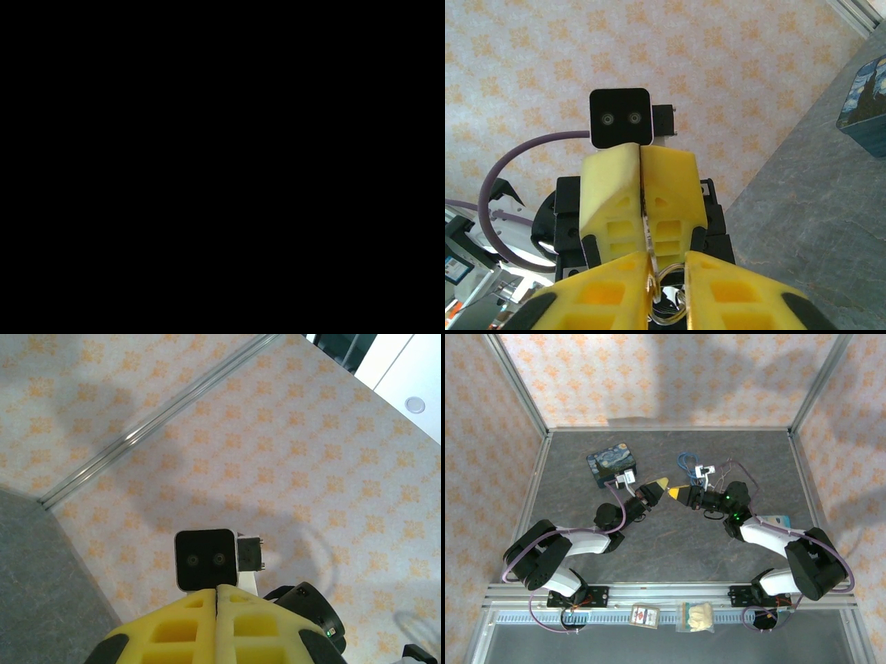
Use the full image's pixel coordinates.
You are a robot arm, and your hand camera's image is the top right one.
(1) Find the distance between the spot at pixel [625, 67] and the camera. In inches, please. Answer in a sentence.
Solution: The distance from the camera to the spot at pixel [625, 67] is 26.3 inches.
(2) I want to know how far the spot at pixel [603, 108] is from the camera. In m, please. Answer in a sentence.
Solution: In camera coordinates, the spot at pixel [603, 108] has a depth of 0.180 meters.
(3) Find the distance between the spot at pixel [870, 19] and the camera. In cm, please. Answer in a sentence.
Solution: The camera sees the spot at pixel [870, 19] at a depth of 64.4 centimeters.
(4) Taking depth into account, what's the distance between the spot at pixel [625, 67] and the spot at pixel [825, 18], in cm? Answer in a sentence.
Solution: The distance from the spot at pixel [625, 67] to the spot at pixel [825, 18] is 51.0 centimeters.
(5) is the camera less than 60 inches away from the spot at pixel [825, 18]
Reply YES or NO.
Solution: YES.
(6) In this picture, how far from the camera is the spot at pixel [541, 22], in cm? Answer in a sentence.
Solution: The camera sees the spot at pixel [541, 22] at a depth of 63.9 centimeters.
